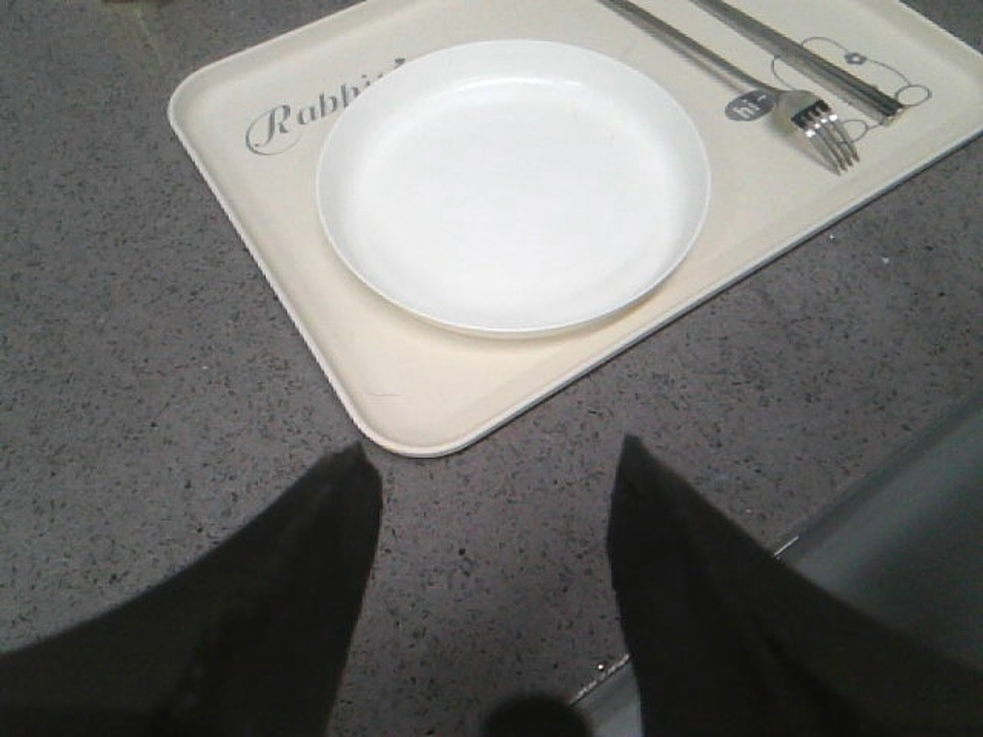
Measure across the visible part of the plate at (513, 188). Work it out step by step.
Real size ≈ 18.2 cm
Edges: (317, 188), (708, 188)
Size in the image = 708 - 317 = 391 px
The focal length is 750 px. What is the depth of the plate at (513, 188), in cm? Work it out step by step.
Distance from the camera = focal length × real size / size in the image = 750 × 18.2 / 391 = 34.9 cm
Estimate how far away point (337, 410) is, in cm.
31.0
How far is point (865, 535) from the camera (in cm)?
27.4
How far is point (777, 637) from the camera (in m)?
0.072
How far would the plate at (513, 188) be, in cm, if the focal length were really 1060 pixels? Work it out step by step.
Distance from the camera = focal length × real size / size in the image = 1060 × 18.2 / 391 = 49.3 cm
